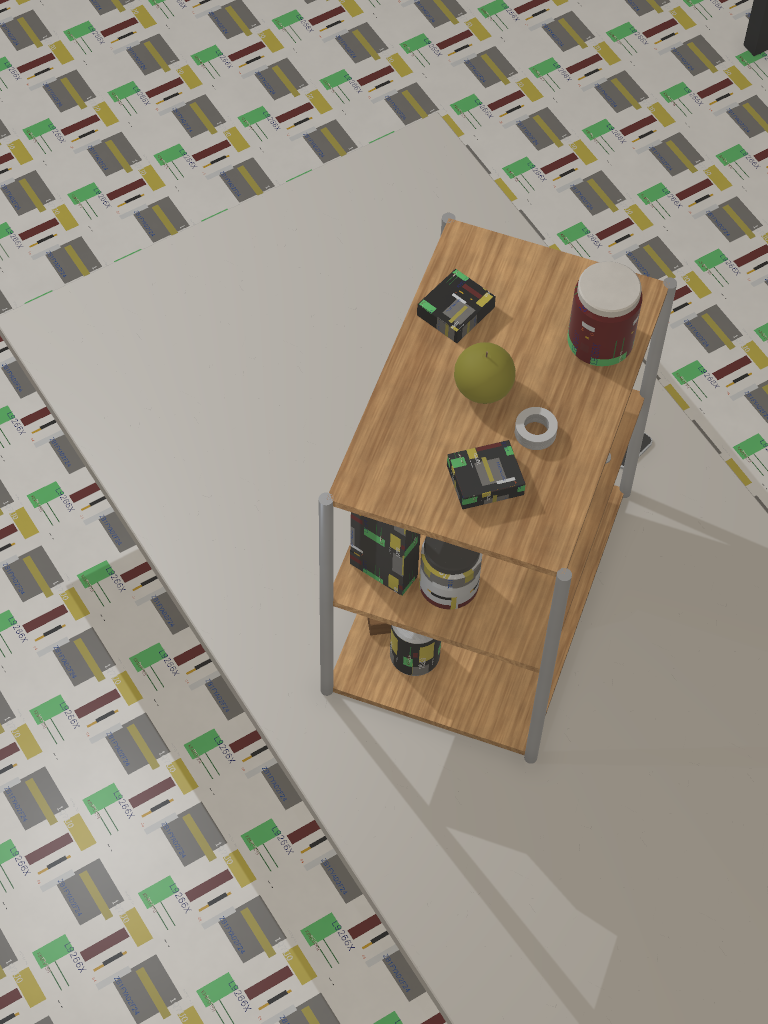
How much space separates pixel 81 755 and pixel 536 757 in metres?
1.072

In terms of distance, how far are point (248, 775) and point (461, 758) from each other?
81.8 cm

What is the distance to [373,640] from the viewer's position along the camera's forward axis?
3257 mm

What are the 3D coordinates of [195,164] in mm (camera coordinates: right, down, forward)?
(-395, -728, 4621)

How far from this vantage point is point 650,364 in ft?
10.176

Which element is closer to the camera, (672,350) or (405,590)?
(405,590)

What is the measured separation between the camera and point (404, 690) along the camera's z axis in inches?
126.61

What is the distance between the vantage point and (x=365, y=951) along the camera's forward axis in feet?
12.279

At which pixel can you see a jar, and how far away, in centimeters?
(448, 574), 290.6 centimeters

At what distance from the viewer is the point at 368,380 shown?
351.2 cm

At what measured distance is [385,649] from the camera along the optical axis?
3.250 metres

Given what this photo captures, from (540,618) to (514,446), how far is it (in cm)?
28.8

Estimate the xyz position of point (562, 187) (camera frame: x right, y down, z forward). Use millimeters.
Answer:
(373, -678, 4609)

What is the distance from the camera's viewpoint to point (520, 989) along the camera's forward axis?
3000 millimetres

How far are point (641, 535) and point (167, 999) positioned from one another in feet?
3.716

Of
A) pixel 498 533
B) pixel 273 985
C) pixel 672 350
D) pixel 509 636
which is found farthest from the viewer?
pixel 672 350

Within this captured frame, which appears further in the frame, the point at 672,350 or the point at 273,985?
the point at 672,350

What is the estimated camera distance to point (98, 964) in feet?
12.210
